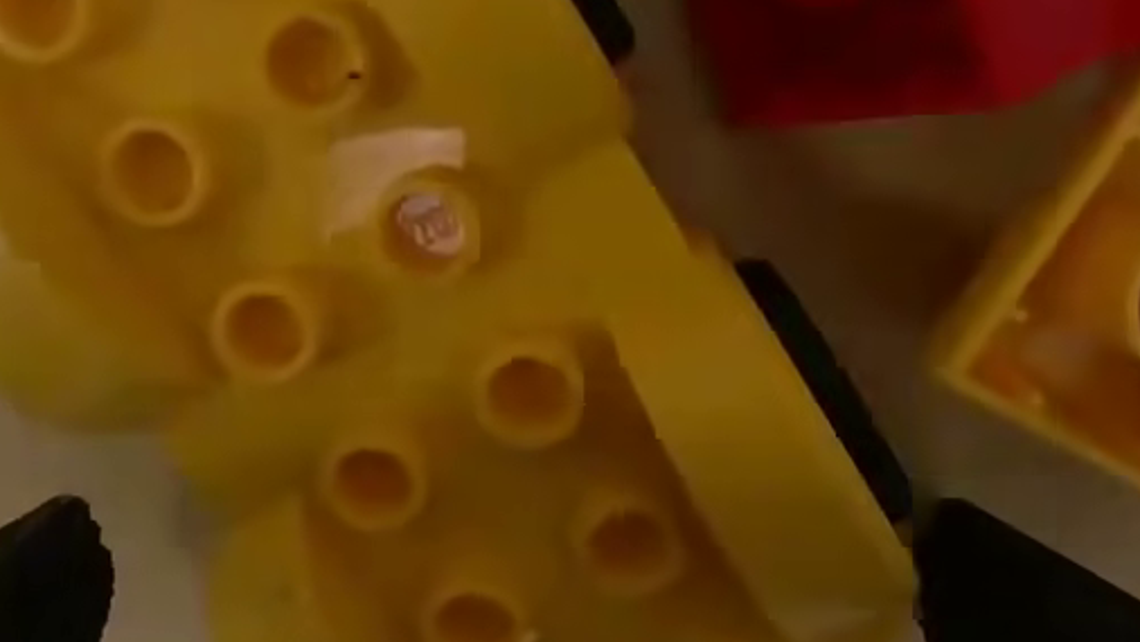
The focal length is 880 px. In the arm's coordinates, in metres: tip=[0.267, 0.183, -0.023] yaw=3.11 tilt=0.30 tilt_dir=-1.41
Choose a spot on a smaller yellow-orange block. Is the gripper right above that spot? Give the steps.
Smaller yellow-orange block: pixel (1078, 323)
Spot straight below the gripper: (503, 550)
Offset right in the picture ≈ 0.051 m
Offset up in the picture ≈ 0.029 m
Picture right, in the arm's axes = (cos(yaw), sin(yaw)) = (cos(3.11), sin(3.11)) = (-1.000, 0.032)
Picture up, in the arm's axes = (-sin(yaw), cos(yaw)) = (-0.032, -1.000)
Move = offset right × picture right + offset up × picture up = 0.051 × (-1.000, 0.032) + 0.029 × (-0.032, -1.000) = (-0.052, -0.027) m
Goal = tip + move = (0.267, 0.183) + (-0.052, -0.027) = (0.215, 0.156) m
Distance to move = √((-0.052)² + (-0.027)²) = 0.059 m
Lined up (within 0.02 m)? 0.059 ≥ 0.02, so no
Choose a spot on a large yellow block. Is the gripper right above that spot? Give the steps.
Large yellow block: pixel (323, 156)
Spot straight below the gripper: (503, 550)
Offset right in the picture ≈ -0.013 m
Offset up in the picture ≈ 0.044 m
Picture right, in the arm's axes = (cos(yaw), sin(yaw)) = (cos(3.11), sin(3.11)) = (-1.000, 0.032)
Picture up, in the arm's axes = (-sin(yaw), cos(yaw)) = (-0.032, -1.000)
Move = offset right × picture right + offset up × picture up = -0.013 × (-1.000, 0.032) + 0.044 × (-0.032, -1.000) = (0.012, -0.044) m
Goal = tip + move = (0.267, 0.183) + (0.012, -0.044) = (0.279, 0.139) m
Distance to move = √(0.012² + (-0.044)²) = 0.046 m
Lined up (within 0.02 m)? 0.046 ≥ 0.02, so no
